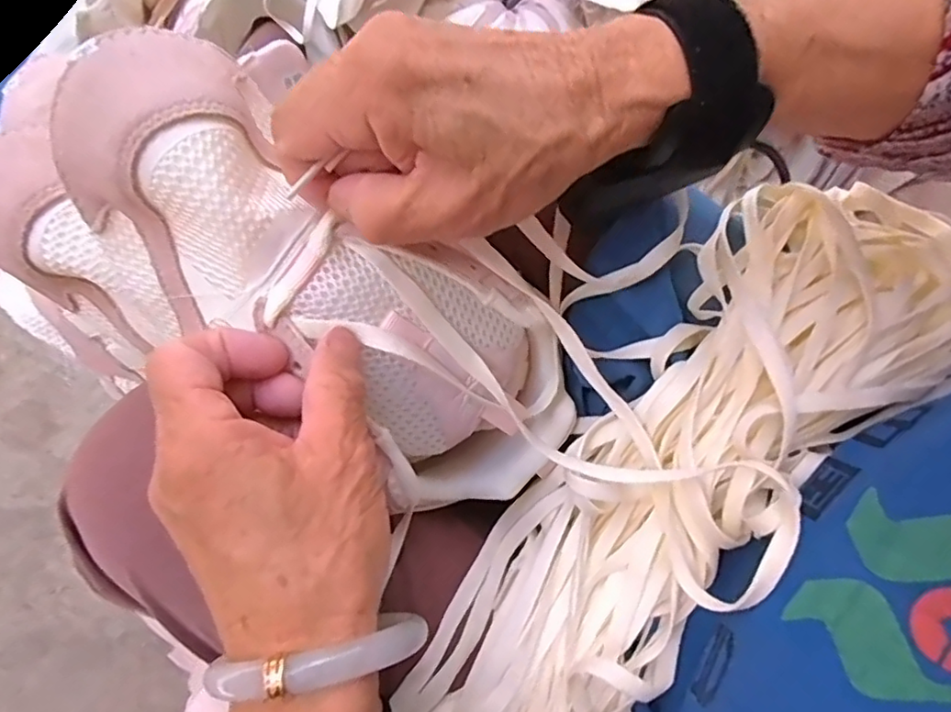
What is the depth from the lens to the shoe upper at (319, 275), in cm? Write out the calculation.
Edge pixels: (56, 89), (559, 461)
Actual size across the line of sight: about 25.3 cm
Size in pixels = sqrt((559 - 56)^2 + (461 - 89)^2) = 626 px
Focal length: about 590 px
Distance from the camera = focal length * actual size / size in pixels = 590 * 25.3 / 626 = 23.8 cm
